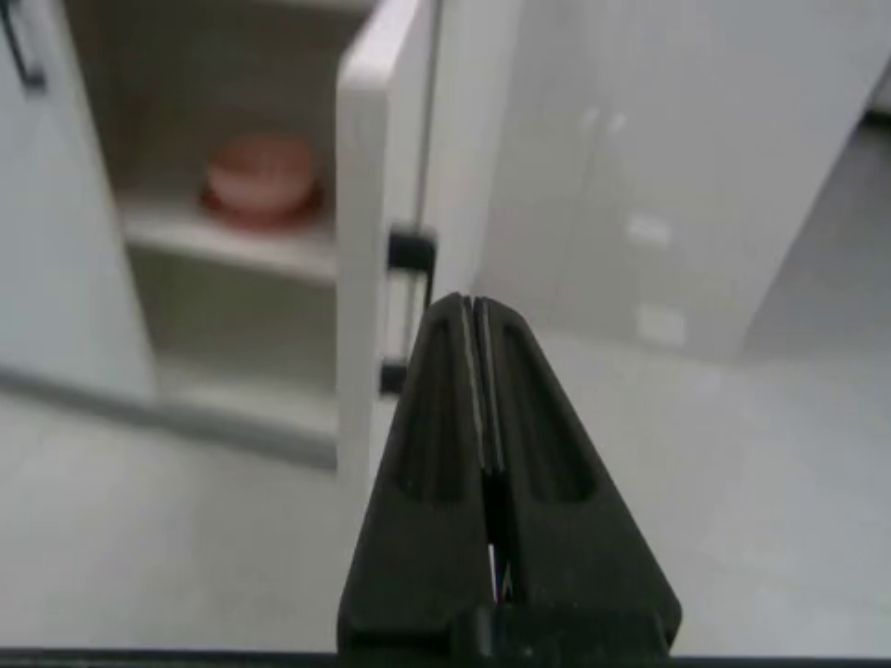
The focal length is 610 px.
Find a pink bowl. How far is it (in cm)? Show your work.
Location: (240, 179)
Edges: (208, 174), (314, 174)
Apparent size = 314 - 208 = 106 px
Real size ≈ 13.3 cm
Depth = focal length * real size / apparent size = 610 * 13.3 / 106 = 76.5 cm
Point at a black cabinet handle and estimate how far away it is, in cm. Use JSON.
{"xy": [30, 73], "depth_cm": 63.6}
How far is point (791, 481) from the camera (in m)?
1.065
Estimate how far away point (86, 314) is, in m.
0.854
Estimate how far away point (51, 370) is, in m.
0.957
